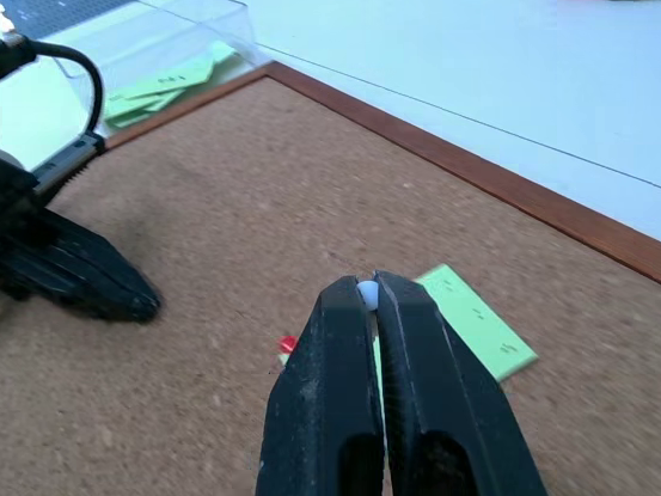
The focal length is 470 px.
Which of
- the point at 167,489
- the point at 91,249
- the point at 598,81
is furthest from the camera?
the point at 598,81

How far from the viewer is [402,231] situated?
21.3 centimetres

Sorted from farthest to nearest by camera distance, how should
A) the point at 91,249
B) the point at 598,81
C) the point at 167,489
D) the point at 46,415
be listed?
the point at 598,81 → the point at 91,249 → the point at 46,415 → the point at 167,489

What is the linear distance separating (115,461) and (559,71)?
12.82 inches

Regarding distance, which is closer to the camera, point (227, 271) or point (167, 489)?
point (167, 489)

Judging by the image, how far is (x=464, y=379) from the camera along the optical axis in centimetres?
6.7

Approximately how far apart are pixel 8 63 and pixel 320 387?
0.204m

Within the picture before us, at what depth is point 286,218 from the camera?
0.235 m

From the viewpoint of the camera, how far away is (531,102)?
28.5cm

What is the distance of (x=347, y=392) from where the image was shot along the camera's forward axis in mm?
63

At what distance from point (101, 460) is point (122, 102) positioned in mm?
286

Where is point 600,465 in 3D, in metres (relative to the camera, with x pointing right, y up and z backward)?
(0.075, -0.061, -0.132)

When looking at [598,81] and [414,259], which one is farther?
[598,81]

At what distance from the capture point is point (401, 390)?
6.7 centimetres

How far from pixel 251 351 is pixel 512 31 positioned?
319 mm

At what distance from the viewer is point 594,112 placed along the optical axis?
266 millimetres

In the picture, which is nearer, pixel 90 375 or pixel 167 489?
pixel 167 489

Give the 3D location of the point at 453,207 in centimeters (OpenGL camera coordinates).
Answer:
(5.7, 1.9, -21.8)

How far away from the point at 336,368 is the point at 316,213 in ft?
0.557

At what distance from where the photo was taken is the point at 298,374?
0.069 metres

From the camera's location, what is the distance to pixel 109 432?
167 mm

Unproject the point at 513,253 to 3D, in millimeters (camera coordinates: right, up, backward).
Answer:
(74, -2, -192)

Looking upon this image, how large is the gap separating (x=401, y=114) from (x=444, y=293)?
6.08 inches
